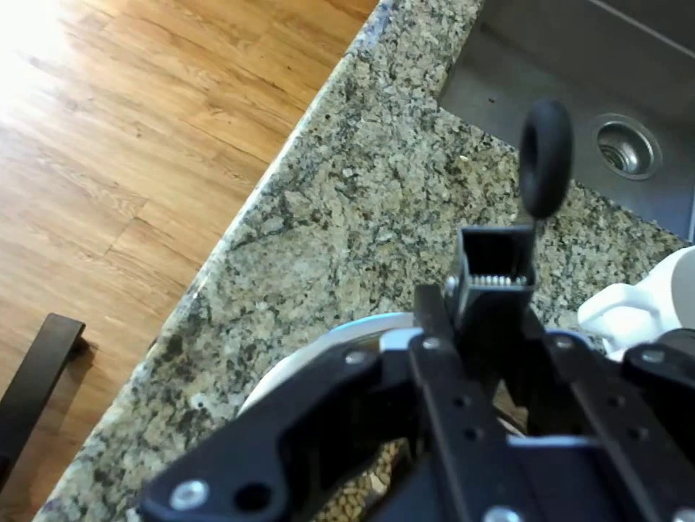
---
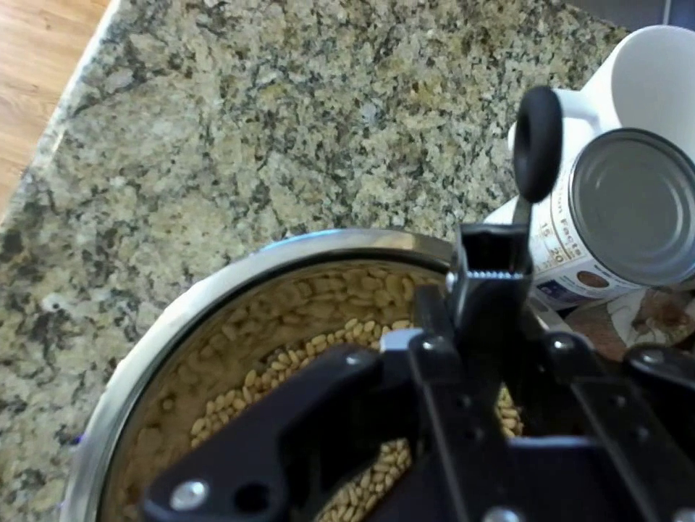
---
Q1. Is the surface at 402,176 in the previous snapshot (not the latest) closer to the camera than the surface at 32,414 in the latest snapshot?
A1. No.

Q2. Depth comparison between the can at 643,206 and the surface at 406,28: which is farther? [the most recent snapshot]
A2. surface at 406,28

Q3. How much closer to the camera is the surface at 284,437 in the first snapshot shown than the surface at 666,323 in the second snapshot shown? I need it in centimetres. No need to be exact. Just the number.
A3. 22

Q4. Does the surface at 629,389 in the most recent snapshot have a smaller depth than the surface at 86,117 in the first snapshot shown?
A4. Yes.

